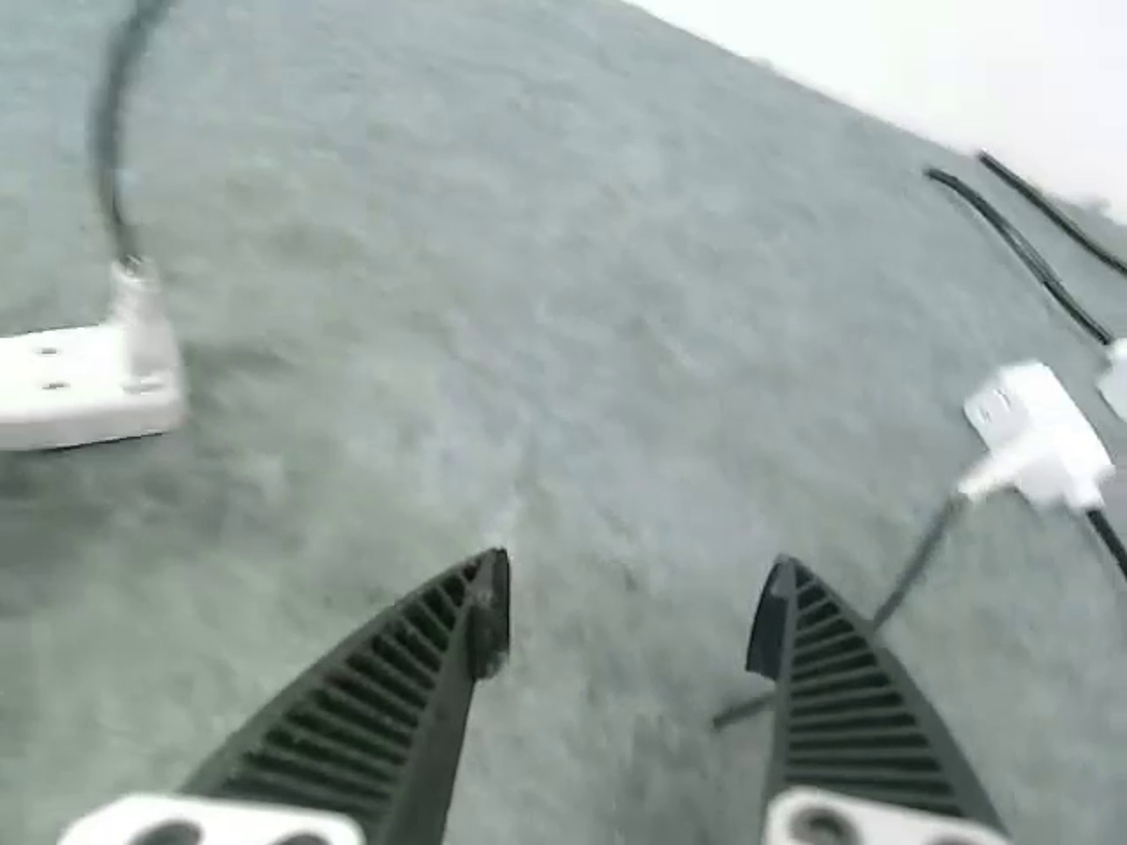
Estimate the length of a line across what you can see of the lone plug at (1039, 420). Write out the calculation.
True span ≈ 5.3 cm
Endpoints: (1032, 504), (1045, 364)
Apparent span = √((1045 - 1032)² + (504 - 364)²) = 141 px
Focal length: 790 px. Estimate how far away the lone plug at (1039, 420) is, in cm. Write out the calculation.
Distance = focal length × true span / apparent span = 790 × 5.3 / 141 = 29.7 cm
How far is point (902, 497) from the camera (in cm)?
28.7
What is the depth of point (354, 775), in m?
0.080
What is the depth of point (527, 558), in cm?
24.4
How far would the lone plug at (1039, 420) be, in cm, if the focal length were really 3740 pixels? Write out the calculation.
Distance = focal length × true span / apparent span = 3740 × 5.3 / 141 = 140.6 cm
